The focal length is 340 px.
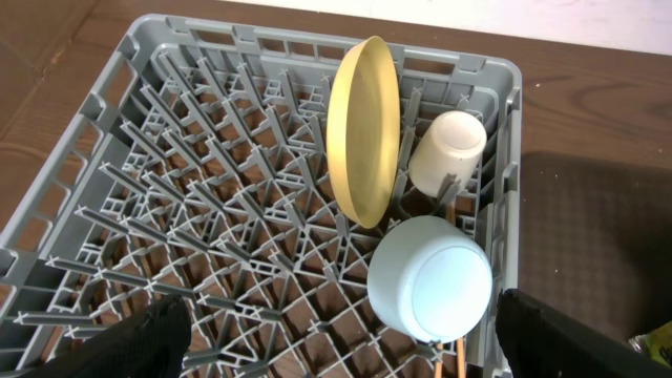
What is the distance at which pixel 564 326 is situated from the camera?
0.070 metres

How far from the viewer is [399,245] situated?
0.305 meters

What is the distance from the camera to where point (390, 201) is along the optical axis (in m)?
0.416

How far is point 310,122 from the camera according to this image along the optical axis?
0.440m

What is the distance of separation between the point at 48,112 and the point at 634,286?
32.27 inches

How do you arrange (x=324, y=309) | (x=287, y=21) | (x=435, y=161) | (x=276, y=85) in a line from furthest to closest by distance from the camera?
(x=287, y=21) > (x=276, y=85) > (x=324, y=309) > (x=435, y=161)

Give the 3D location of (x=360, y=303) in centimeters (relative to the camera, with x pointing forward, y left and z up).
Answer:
(37.7, -2.4, -12.7)

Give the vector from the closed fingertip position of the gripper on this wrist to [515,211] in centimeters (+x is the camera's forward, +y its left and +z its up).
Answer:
(22.4, -16.7, 1.3)

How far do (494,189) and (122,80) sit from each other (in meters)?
0.500

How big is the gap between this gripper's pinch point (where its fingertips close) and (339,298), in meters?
0.301

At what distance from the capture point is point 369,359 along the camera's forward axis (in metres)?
0.358

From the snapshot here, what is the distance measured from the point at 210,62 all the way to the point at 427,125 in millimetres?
330

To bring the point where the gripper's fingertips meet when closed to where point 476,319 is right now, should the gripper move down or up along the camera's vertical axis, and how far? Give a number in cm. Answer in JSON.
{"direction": "down", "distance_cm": 8.1}

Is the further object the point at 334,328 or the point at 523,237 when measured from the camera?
the point at 523,237

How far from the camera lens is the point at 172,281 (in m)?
0.399

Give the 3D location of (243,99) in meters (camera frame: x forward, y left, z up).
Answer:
(0.497, 0.139, 0.132)

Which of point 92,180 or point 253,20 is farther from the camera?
point 253,20

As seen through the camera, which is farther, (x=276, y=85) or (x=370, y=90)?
(x=276, y=85)

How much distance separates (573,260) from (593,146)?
165 millimetres

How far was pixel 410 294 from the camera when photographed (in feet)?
0.932

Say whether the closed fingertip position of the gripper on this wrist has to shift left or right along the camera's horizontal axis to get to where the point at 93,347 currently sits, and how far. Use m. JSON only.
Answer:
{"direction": "left", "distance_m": 0.045}

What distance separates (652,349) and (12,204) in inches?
30.51

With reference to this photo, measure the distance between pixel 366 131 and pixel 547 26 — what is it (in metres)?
0.357

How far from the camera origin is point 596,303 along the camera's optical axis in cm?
37.2

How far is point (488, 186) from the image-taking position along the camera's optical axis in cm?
39.3

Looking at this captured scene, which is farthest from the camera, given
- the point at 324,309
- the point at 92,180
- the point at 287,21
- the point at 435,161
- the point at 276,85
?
the point at 287,21

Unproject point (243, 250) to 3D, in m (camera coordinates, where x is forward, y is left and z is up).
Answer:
(0.391, 0.110, -0.070)
